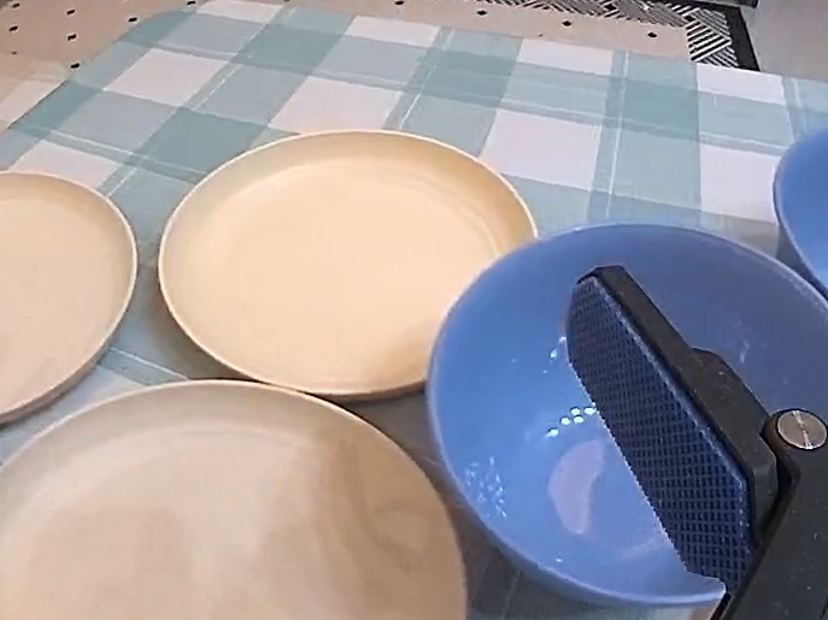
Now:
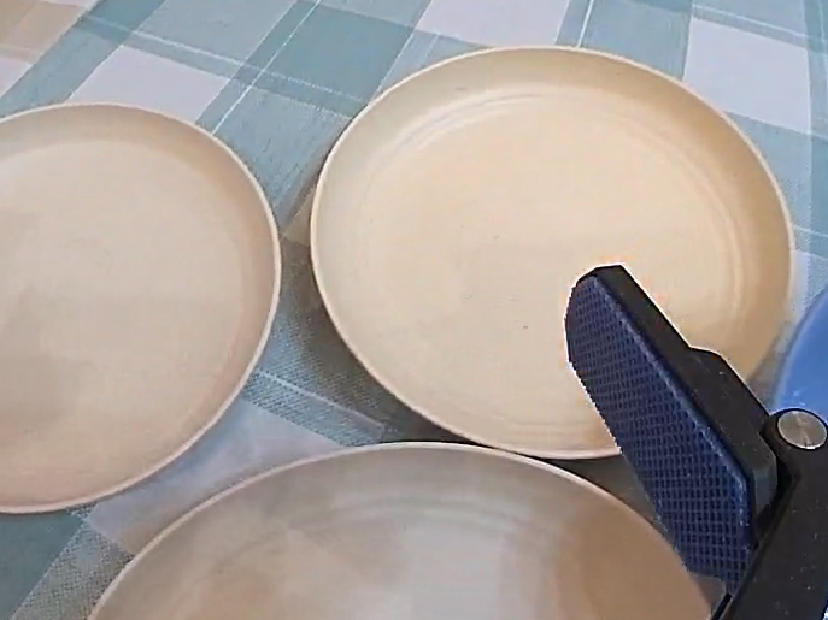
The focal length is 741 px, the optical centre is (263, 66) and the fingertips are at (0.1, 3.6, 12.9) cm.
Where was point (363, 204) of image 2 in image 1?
[206, 245]
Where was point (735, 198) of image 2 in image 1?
[504, 240]
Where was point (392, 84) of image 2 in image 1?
[234, 159]
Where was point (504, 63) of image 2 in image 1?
[325, 141]
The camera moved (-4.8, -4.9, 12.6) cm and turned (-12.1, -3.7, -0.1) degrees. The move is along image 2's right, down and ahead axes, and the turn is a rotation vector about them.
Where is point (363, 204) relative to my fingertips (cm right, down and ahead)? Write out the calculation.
In image 1: (206, 245)
Lens distortion: small
With the camera's turn undone = (206, 245) rotated by (12.1, 3.7, 0.1) degrees = (255, 85)
Parallax in y = 85 - 204 = -119 px
Pixels from centre = 85 - 66 = 19 px
Depth = (focal length * move down - pixels from centre * move ahead) / parallax = (741 * (-4.9) - 19 * 12.6) / (-119) = (-3630.9 - 239.4) / (-119) = -3870.3 / (-119) = 32.5 cm
Right of the camera: about 4.5 cm
Down from the camera: about 6.2 cm
Offset = (right, down, depth) - fingertips = (4.5, 6.2, 32.5) - (0.1, 3.6, 12.9) = (4.4, 2.6, 19.6) cm
Would the fingertips close on that exact spot? no
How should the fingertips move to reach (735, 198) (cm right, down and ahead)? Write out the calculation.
In image 1: (504, 240)
Lens distortion: too large to triangulate
Depth: about 28.5 cm
Right of the camera: about 21.6 cm
Down from the camera: about 6.0 cm
Offset = (right, down, depth) - fingertips = (21.6, 6.0, 28.5) - (0.1, 3.6, 12.9) = (21.5, 2.4, 15.6) cm
Would the fingertips close on that exact spot? no
